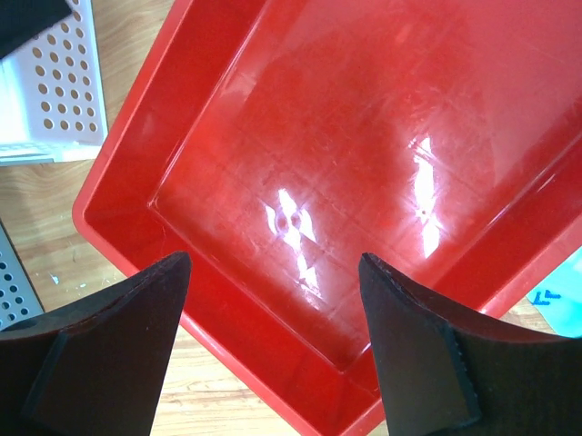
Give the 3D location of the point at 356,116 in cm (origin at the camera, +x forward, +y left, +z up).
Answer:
(28.8, -5.5, 8.1)

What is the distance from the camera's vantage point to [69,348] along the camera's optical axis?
2.68 inches

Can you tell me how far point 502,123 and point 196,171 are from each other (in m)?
0.260

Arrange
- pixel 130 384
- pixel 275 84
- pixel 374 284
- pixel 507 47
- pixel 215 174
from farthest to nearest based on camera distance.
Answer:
pixel 215 174
pixel 275 84
pixel 507 47
pixel 374 284
pixel 130 384

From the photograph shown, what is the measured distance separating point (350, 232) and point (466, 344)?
0.245 metres

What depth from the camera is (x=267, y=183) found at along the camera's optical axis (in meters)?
0.320

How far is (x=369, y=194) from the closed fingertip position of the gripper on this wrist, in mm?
169

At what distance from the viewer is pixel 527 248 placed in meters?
0.215

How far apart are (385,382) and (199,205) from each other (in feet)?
0.876

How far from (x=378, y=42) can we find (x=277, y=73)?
8.5 centimetres

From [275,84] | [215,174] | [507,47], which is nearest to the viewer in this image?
[507,47]

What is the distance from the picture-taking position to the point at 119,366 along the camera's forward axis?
0.089 meters

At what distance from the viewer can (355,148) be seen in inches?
11.52

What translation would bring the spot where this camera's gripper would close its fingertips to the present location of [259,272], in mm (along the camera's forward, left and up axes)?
(188, 21, -34)

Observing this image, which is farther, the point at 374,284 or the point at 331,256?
the point at 331,256

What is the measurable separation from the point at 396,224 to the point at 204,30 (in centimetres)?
21.3

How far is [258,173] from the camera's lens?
32.1 centimetres

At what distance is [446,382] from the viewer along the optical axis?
0.070 m

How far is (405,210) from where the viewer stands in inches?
11.42

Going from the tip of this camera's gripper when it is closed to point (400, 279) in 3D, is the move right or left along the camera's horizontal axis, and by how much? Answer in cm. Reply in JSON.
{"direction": "right", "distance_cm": 4.2}

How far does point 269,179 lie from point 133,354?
0.769ft

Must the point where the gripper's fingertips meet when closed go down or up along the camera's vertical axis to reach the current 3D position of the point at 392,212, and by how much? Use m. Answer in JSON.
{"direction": "up", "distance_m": 0.022}

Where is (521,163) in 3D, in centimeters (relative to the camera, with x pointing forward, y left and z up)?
(26.1, -17.4, 3.9)

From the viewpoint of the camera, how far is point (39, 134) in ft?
0.986

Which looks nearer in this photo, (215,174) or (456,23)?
(456,23)

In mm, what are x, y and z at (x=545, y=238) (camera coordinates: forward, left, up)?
(206, -151, -13)
